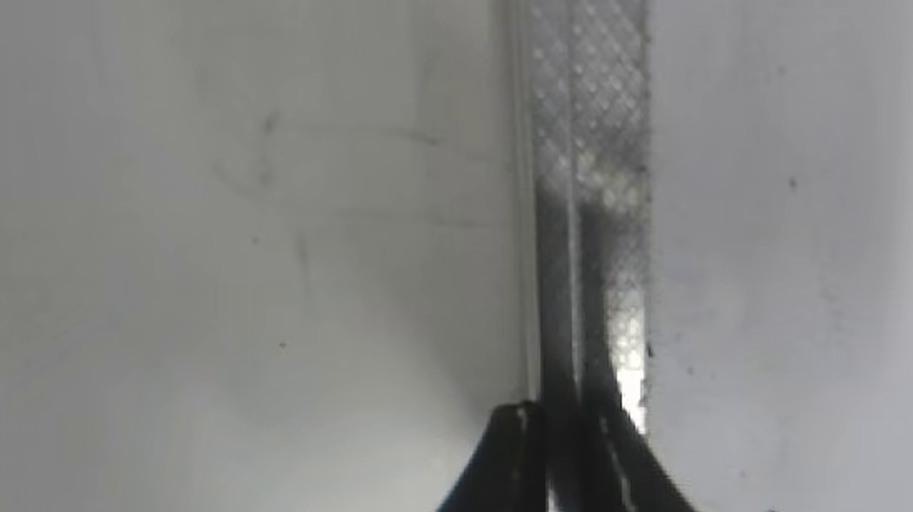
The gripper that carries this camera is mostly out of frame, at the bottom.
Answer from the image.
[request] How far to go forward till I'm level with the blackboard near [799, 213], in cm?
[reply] 1.0
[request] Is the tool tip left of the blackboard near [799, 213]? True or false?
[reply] True
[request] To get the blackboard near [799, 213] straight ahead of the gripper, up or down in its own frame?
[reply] up
